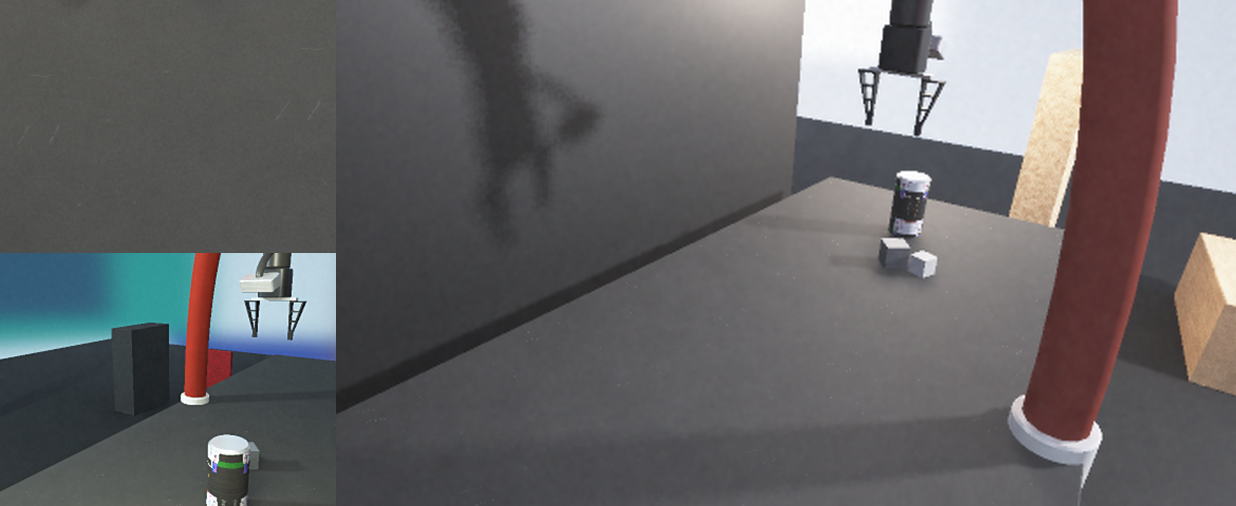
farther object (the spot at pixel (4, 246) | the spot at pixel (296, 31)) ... the spot at pixel (4, 246)
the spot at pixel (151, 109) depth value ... 379 mm
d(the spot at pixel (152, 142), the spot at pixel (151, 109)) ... 24 mm
